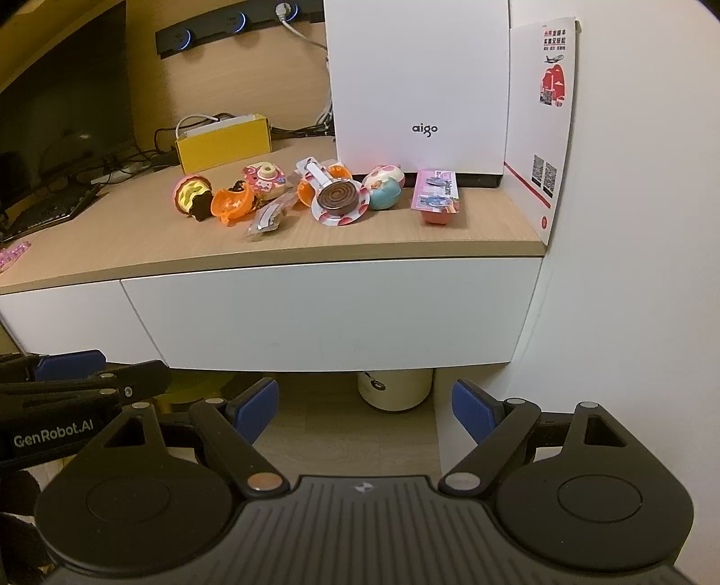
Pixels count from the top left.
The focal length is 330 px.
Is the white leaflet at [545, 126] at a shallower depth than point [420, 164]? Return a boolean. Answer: true
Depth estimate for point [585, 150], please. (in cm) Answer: roughly 19.6 cm
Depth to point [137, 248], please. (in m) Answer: roughly 0.355 m
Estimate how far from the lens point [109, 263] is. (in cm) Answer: roughly 33.8 cm
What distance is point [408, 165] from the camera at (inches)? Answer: roughly 15.6 in
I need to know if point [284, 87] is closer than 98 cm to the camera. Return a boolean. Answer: true
